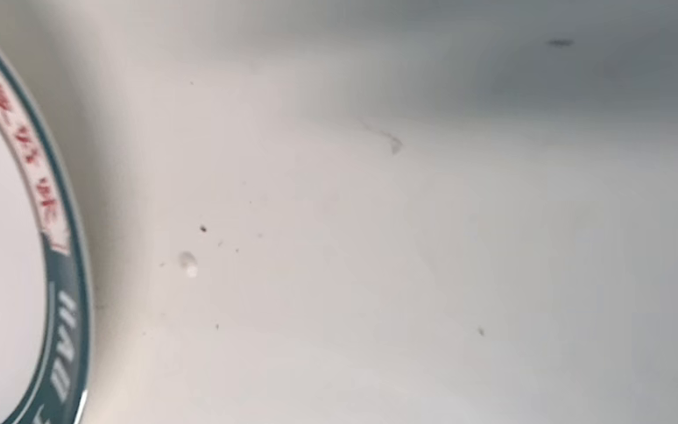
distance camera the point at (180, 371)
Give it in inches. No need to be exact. Maybe 6 inches.
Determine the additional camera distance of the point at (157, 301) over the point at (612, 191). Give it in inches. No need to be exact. About 1 inch further away.
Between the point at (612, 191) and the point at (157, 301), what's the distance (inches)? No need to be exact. Roughly 4 inches in a straight line.
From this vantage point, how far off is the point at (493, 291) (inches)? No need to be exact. Close to 5 inches.
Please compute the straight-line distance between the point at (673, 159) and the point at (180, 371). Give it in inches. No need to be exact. 5 inches or so.
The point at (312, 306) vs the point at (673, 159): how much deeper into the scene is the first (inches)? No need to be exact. It's 1 inch deeper.
